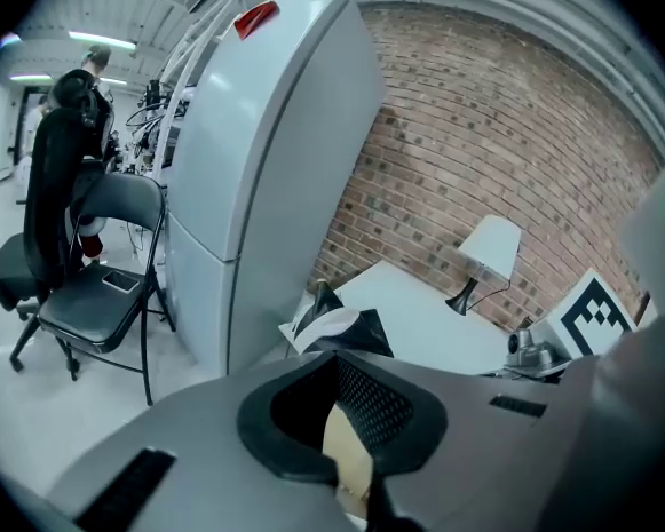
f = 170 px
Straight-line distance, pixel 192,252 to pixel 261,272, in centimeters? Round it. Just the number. 23
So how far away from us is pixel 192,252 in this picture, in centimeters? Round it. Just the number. 44
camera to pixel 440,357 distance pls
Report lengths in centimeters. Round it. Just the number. 30
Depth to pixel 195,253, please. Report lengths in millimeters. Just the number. 433
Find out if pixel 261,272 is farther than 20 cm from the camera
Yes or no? yes
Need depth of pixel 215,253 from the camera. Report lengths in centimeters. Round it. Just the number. 39
